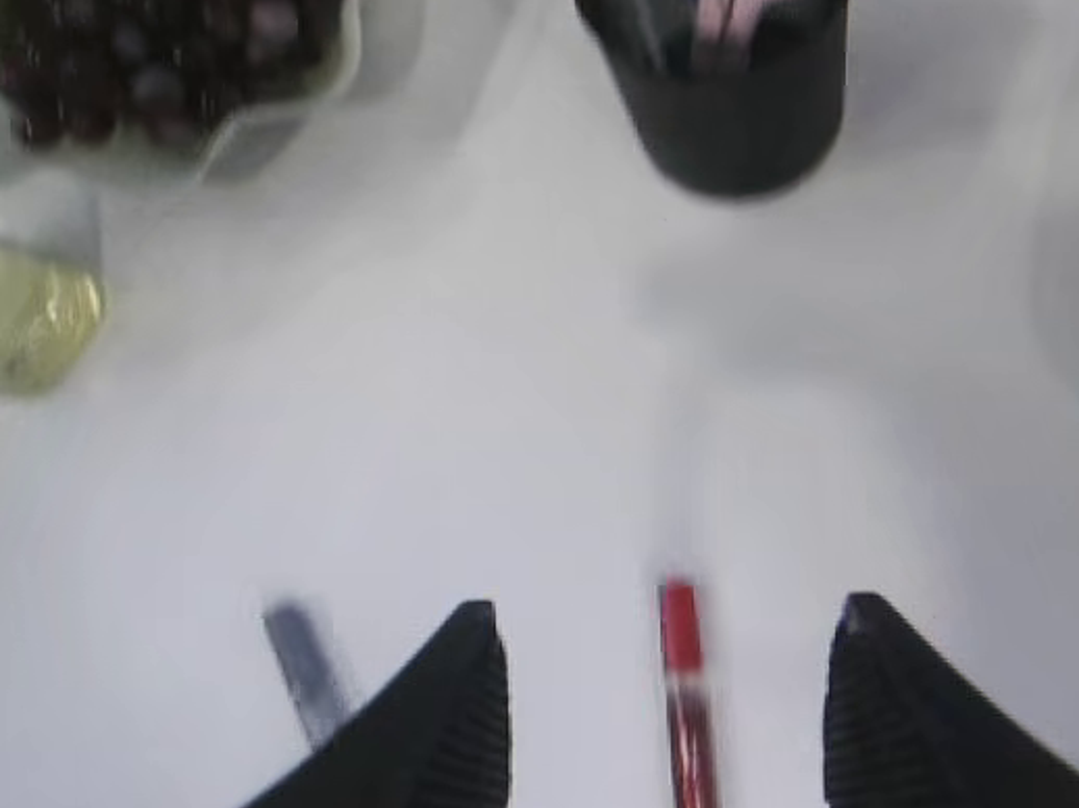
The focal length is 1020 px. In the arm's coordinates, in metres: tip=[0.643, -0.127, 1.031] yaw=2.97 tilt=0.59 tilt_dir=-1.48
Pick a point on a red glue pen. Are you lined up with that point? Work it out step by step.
Red glue pen: at (694, 786)
Going straight down, the gripper lands at: (766, 578)
Gap right in the image ≈ -0.025 m
Gap up in the image ≈ -0.067 m
Image right, in the arm's axes = (cos(yaw), sin(yaw)) = (cos(2.97), sin(2.97)) = (-0.985, 0.171)
Image up, in the arm's axes = (-sin(yaw), cos(yaw)) = (-0.171, -0.985)
Move = gap right × image right + gap up × image up = -0.025 × (-0.985, 0.171) + (-0.067) × (-0.171, -0.985) = (0.036, 0.062) m
New position = tip + move = (0.643, -0.127) + (0.036, 0.062) = (0.679, -0.065) m
Distance to move = √(0.036² + 0.062²) = 0.072 m
Lined up (within 0.02 m)? 0.072 ≥ 0.02, so no
